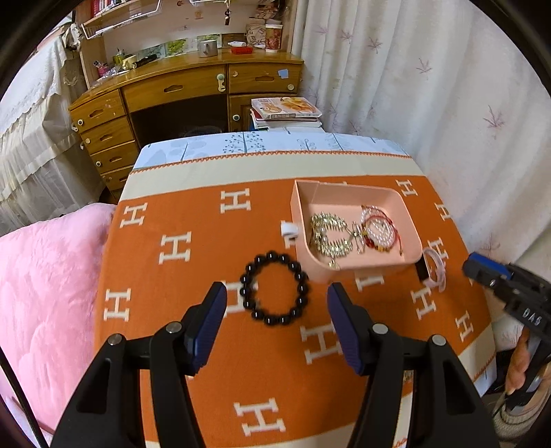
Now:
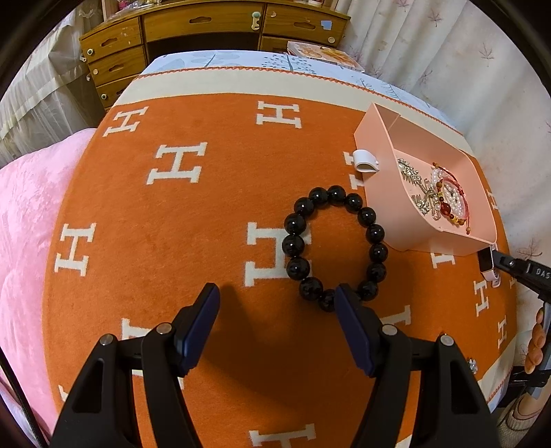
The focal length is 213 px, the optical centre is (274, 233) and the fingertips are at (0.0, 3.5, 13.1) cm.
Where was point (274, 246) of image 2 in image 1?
[236, 293]
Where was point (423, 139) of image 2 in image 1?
[347, 192]
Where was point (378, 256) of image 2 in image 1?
[302, 291]
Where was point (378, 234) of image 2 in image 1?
[302, 277]
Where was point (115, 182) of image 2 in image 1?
[137, 261]
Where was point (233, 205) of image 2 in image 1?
[212, 272]
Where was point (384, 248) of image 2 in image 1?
[305, 286]
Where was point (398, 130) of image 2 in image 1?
[322, 193]
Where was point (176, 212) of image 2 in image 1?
[180, 279]
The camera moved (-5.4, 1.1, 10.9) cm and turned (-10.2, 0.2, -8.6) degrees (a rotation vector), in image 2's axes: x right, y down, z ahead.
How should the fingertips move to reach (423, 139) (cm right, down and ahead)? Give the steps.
Match in image 1: (347, 192)
Lens distortion: too large to triangulate
Estimated depth ≈ 18.5 cm
Right of the camera ≈ 17.5 cm
Down from the camera ≈ -11.0 cm
Offset = (right, down, depth) - fingertips = (17.5, -11.0, 18.5) - (0.0, 3.5, 13.1) = (17.5, -14.5, 5.4) cm
Between the fingers? no
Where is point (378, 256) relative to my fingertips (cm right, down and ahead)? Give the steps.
Match in image 1: (302, 291)
Lens distortion: too large to triangulate
Estimated depth ≈ 14.6 cm
Right of the camera ≈ 7.9 cm
Down from the camera ≈ 1.7 cm
Offset = (right, down, depth) - fingertips = (7.9, 1.7, 14.6) - (0.0, 3.5, 13.1) = (7.9, -1.8, 1.5) cm
Between the fingers? no
